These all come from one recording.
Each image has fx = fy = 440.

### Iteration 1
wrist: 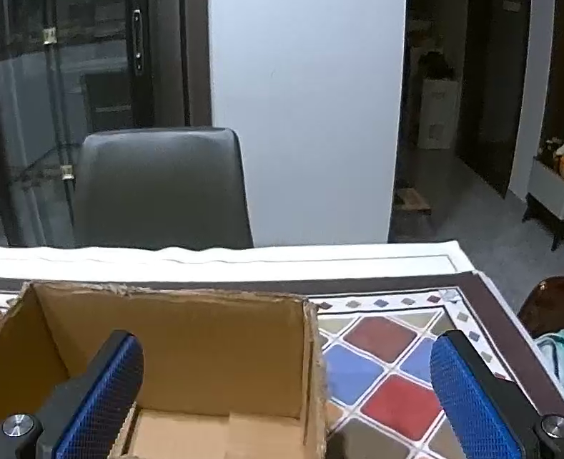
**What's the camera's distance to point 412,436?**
roughly 37 centimetres

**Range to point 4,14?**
roughly 124 centimetres

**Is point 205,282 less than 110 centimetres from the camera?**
yes


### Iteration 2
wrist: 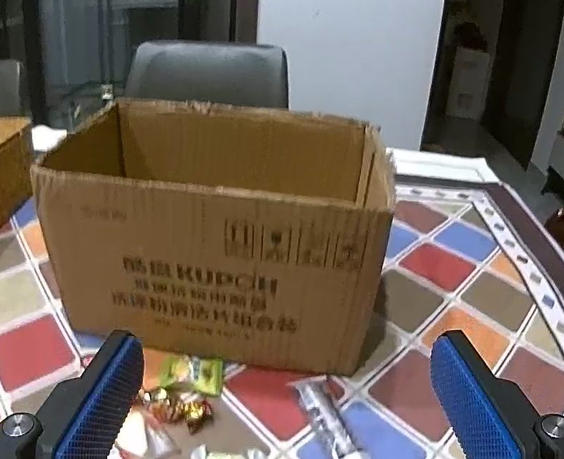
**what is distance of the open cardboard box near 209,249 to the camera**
roughly 26 centimetres

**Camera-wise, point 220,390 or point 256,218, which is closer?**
point 256,218


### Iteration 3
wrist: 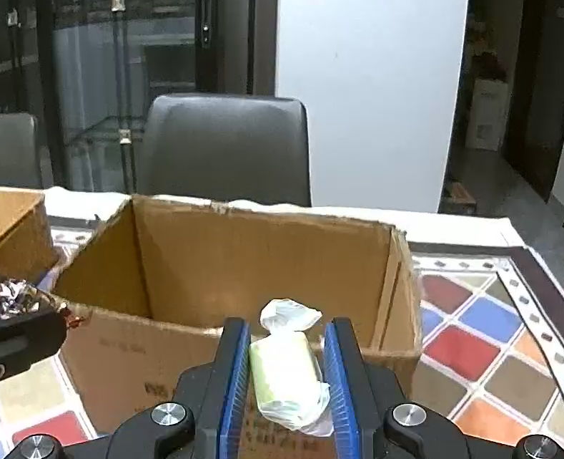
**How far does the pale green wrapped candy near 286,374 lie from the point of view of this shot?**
roughly 12 centimetres

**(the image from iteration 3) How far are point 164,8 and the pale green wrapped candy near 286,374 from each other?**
roughly 155 centimetres


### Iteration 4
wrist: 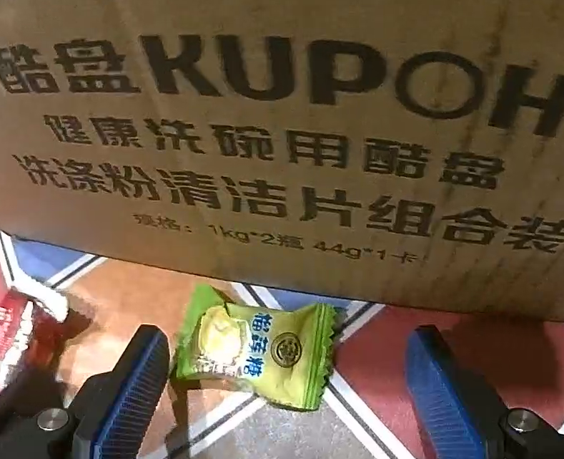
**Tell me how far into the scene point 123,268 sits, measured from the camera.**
roughly 15 centimetres


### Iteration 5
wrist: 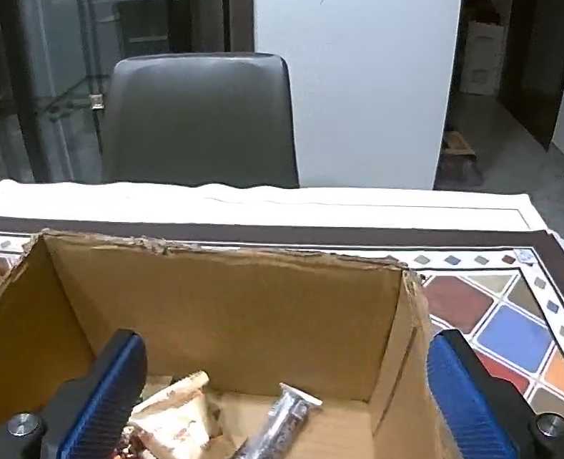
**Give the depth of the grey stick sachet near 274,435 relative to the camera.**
roughly 28 centimetres

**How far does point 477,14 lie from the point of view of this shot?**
roughly 288 centimetres

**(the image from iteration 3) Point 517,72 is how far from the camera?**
roughly 292 centimetres

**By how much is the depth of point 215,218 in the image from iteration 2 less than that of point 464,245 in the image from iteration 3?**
38 centimetres

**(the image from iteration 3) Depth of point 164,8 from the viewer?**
roughly 137 centimetres

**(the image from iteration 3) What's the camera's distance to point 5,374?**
roughly 11 centimetres

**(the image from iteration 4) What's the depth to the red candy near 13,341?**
roughly 12 centimetres

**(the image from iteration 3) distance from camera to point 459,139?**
roughly 332 centimetres

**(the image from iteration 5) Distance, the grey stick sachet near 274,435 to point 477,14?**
roughly 351 centimetres

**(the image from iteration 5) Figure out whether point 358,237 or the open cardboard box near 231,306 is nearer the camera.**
the open cardboard box near 231,306

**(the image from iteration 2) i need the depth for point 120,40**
roughly 147 centimetres

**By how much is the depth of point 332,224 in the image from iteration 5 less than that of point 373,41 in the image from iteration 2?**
79 centimetres

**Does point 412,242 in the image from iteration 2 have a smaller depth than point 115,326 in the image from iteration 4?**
no

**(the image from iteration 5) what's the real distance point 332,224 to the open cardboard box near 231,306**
roughly 28 centimetres

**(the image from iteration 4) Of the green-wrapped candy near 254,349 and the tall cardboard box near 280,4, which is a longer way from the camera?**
the green-wrapped candy

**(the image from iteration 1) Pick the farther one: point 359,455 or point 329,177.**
point 329,177

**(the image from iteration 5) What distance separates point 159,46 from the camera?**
roughly 133 centimetres

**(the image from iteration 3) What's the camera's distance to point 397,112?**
roughly 137 centimetres

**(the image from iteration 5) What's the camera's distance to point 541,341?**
roughly 37 centimetres

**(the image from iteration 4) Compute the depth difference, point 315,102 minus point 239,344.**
roughly -5 centimetres

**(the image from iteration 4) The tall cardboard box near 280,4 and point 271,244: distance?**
roughly 7 centimetres

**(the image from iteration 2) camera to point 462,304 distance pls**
roughly 40 centimetres

